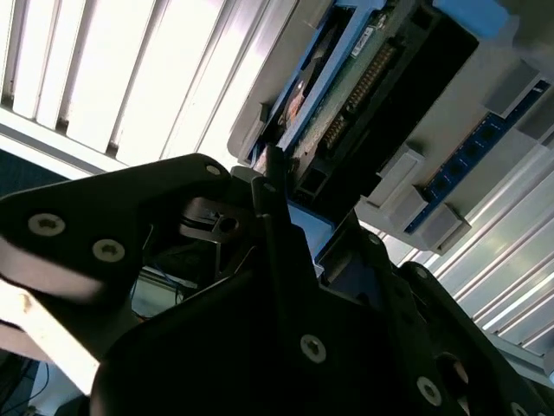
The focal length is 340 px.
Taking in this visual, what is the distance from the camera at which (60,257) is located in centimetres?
6.5

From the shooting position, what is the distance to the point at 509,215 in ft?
0.98

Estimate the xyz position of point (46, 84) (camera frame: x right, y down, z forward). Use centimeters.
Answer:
(-16.8, -8.8, 24.7)

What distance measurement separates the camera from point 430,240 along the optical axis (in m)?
0.28

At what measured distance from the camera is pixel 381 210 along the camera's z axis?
279mm

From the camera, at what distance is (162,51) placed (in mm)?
235

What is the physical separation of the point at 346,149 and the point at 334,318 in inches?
2.62

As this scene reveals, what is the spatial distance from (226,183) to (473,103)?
21.4cm

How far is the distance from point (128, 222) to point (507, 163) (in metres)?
0.29

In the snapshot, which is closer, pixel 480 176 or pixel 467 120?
pixel 467 120

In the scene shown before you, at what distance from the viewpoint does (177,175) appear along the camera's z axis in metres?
0.10

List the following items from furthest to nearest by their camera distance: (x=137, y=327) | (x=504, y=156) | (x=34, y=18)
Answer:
(x=504, y=156) > (x=34, y=18) > (x=137, y=327)

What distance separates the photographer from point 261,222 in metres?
0.10

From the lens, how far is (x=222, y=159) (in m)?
0.28

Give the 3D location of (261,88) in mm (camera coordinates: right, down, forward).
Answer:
(-10, -82, 241)

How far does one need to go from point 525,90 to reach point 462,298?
219 mm

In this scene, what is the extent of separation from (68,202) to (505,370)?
4.64 inches

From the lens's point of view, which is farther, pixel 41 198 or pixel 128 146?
pixel 128 146

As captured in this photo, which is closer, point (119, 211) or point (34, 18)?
point (119, 211)

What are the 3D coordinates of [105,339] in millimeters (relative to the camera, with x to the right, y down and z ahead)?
(-33, 26, 66)

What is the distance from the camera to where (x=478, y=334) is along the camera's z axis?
0.10 metres

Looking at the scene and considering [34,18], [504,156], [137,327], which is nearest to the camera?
[137,327]

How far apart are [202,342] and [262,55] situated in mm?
213
